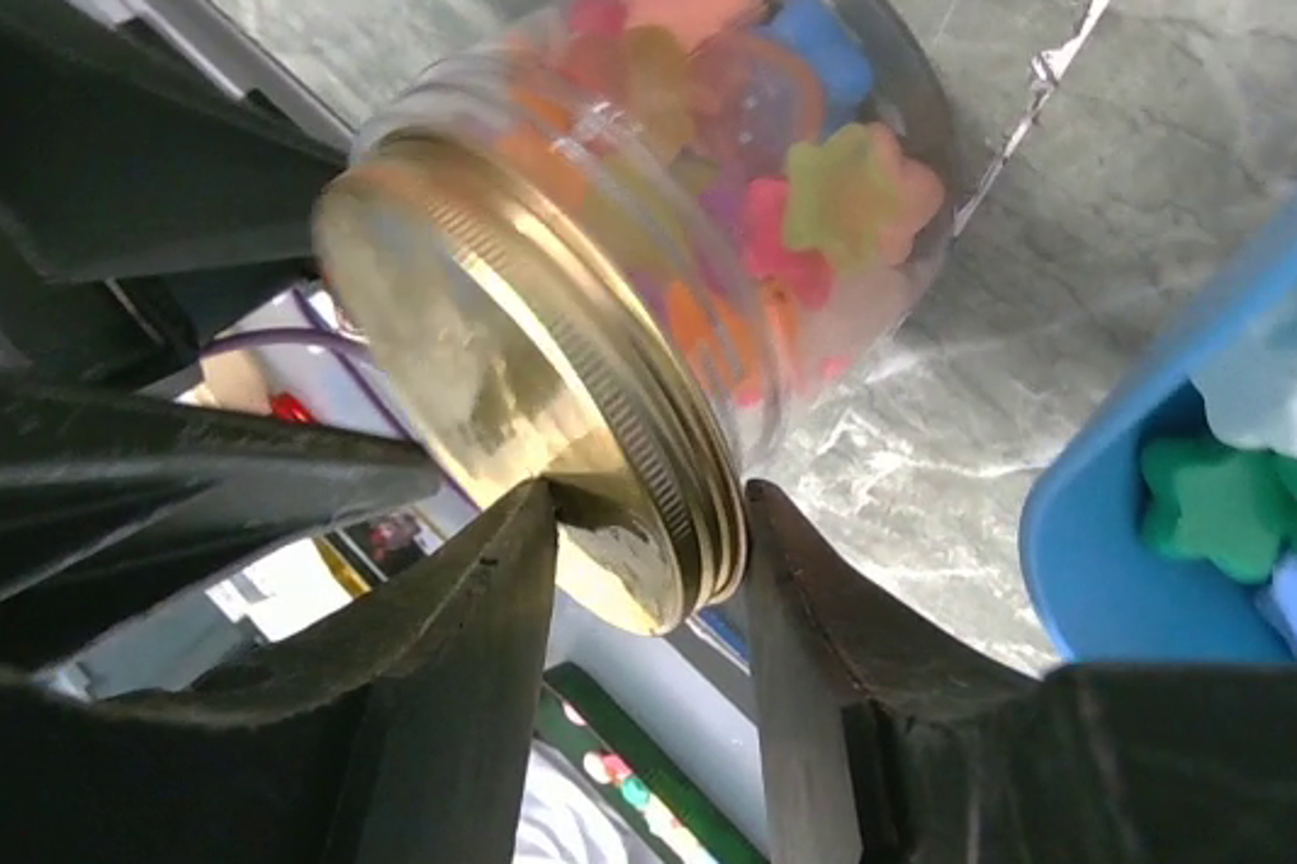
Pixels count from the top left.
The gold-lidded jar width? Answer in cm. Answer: 7.0 cm
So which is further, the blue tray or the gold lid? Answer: the blue tray
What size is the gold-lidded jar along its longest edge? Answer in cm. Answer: 10.2 cm
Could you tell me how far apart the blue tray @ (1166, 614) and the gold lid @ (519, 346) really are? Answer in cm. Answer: 10.2 cm
